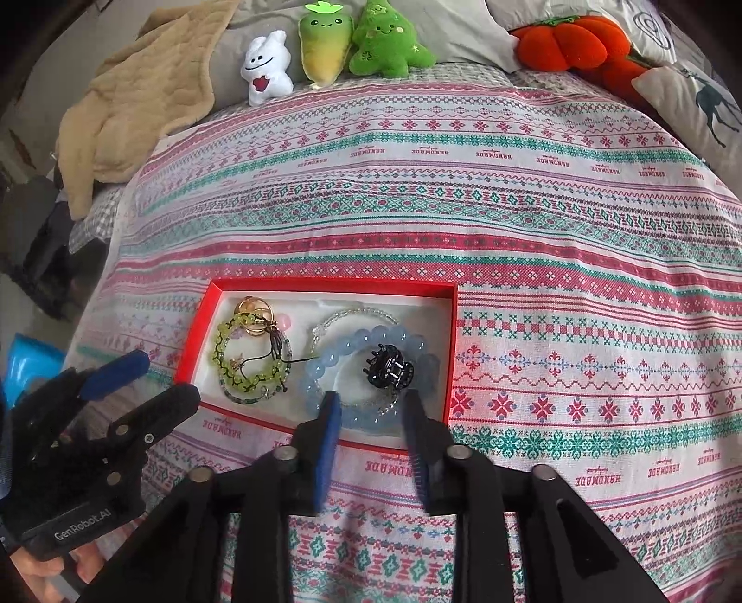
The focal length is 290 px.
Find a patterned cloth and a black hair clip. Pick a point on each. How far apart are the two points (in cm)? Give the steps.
Patterned cloth: pixel (588, 243), depth ≈ 19.0 cm
Black hair clip: pixel (387, 371), depth ≈ 15.1 cm
Gap across the image ≈ 20.5 cm
Depth gap = 19.0 - 15.1 = 3.9 cm
Distance = √(gap across the image² + depth gap²) = √(20.5² + 3.9²) = 20.9 cm
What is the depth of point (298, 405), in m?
0.160
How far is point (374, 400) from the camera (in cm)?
15.4
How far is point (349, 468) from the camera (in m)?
0.171
